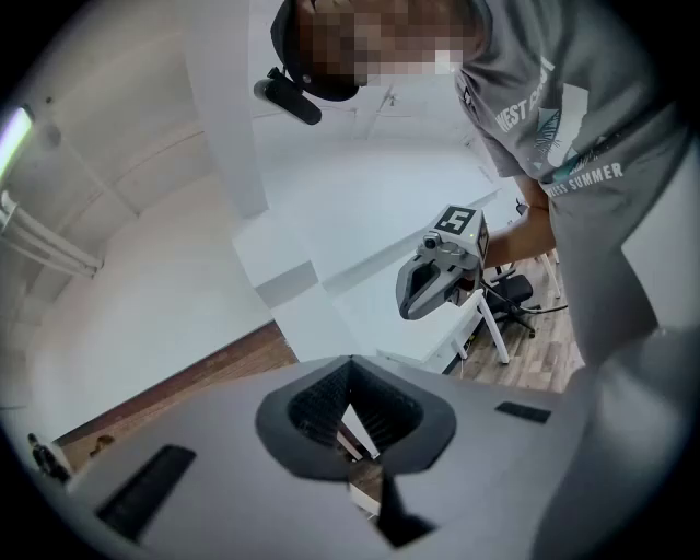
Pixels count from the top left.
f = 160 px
### What is the depth value of the point at (315, 330)? Use a full sentence.
The camera sees the point at (315, 330) at a depth of 106.6 cm.

### What is the depth value of the point at (398, 150)? Use a full sentence.
The camera sees the point at (398, 150) at a depth of 196.2 cm.

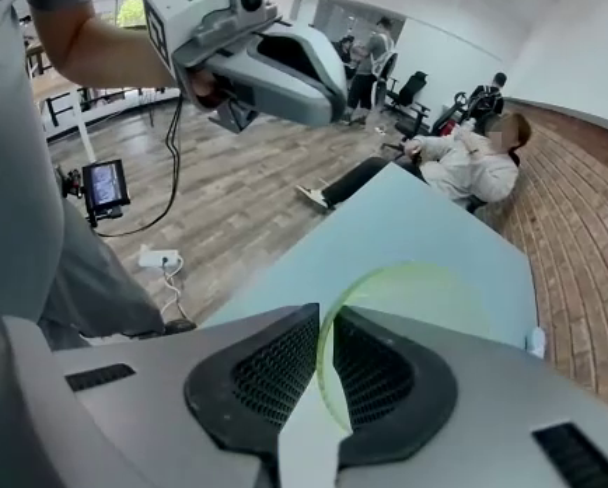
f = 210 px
### What is the depth value of the point at (433, 161)? Use a full sentence.
The camera sees the point at (433, 161) at a depth of 117.4 cm.

### What is the depth value of the point at (415, 55)? Use a full sentence.
The camera sees the point at (415, 55) at a depth of 279.1 cm.

